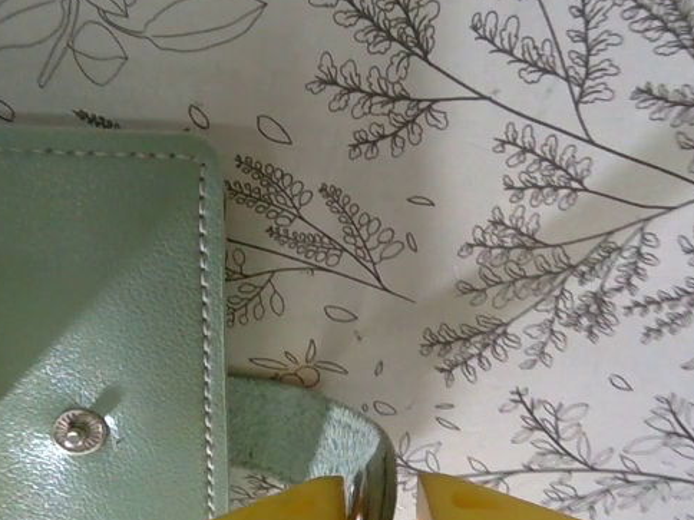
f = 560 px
Give the depth of point <374, 132> relative to the camera. (Unit: cm) Number only.
10
Camera distance of point <386, 260> in cm? Number only.
11
Please give distance of the metal-tipped strap at <300, 426> from point <597, 340>. (Unit: cm) Number only.
6
